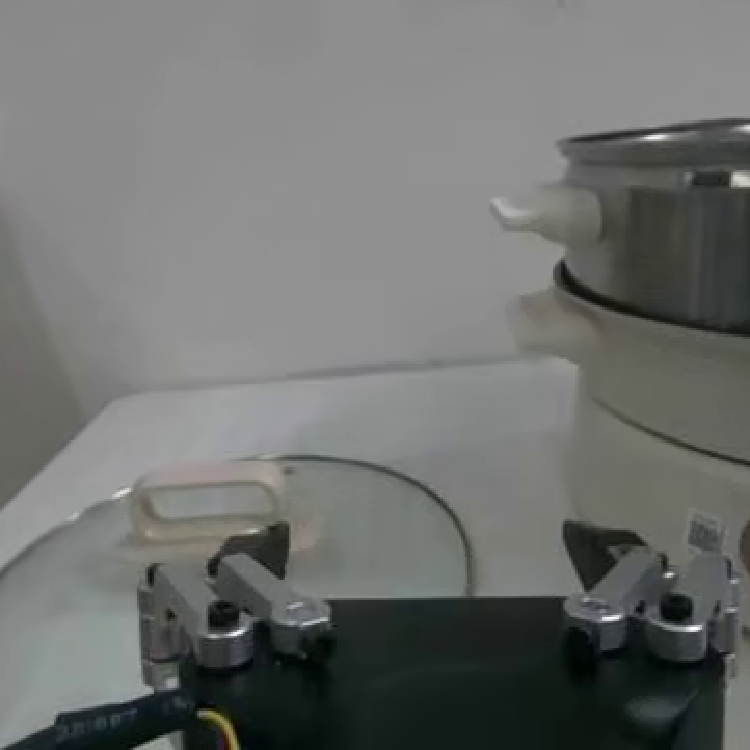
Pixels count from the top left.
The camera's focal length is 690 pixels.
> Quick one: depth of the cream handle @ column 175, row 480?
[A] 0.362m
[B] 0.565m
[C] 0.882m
A
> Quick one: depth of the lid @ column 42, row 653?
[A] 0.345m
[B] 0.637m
A
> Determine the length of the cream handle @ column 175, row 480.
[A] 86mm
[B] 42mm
A
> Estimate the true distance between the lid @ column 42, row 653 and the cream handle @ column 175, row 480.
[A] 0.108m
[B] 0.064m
A
